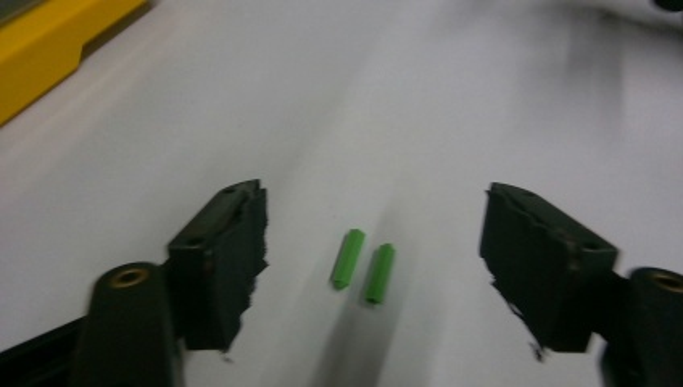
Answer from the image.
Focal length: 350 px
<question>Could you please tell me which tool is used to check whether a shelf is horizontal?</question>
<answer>A spirit level.</answer>
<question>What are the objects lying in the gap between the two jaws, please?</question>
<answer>Two small green sticks.</answer>
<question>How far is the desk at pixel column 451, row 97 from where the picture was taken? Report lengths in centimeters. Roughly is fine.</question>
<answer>21 cm.</answer>
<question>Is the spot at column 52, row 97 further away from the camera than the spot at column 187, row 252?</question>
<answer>Yes.</answer>
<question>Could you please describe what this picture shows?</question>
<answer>Two small green sticks lie side by side on a pale surface between the open black jaws of a gripper, with part of a yellow object in the top left corner.</answer>
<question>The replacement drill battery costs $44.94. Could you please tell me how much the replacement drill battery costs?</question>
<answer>The replacement drill battery costs $44.94.</answer>
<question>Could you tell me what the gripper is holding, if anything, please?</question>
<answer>Nothing; its jaws are open.</answer>
